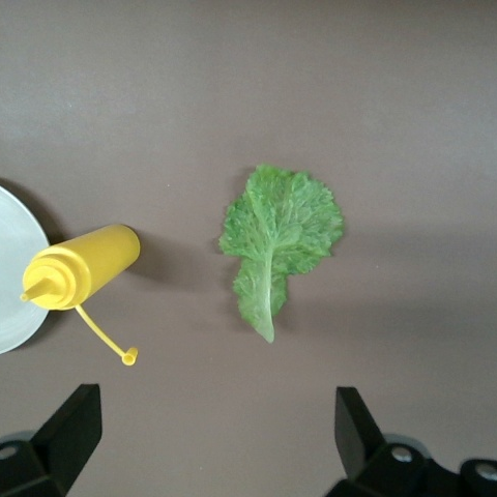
- Quick one: left or right to back the gripper off from the yellow bottle?
Options: left | right
- right
- Given that the leaf won't move, must the yellow bottle go left or right to reach it?
Options: right | left
- right
- Should the gripper go up or down in the frame to retreat from the leaf?
Options: up | down
- down
